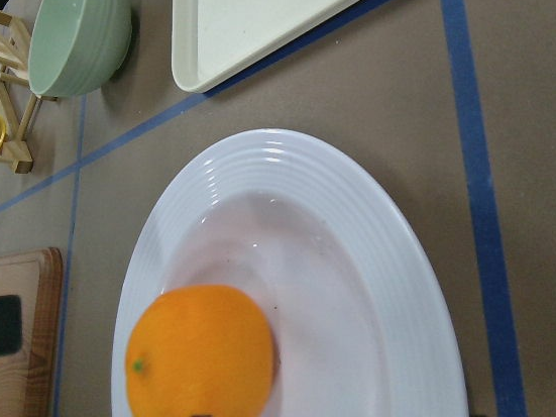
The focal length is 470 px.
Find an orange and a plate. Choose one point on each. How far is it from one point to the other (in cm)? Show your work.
Orange: at (200, 346), depth: about 20.2 cm
Plate: at (271, 215), depth: about 22.7 cm
Gap across the image: about 6.2 cm
Depth gap = 22.7 - 20.2 = 2.5 cm
Distance = sqrt(gap across the image^2 + depth gap^2) = sqrt(6.2^2 + 2.5^2) = 6.7 cm
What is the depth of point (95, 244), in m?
0.411
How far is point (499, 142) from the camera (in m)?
0.176
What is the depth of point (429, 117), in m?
0.199
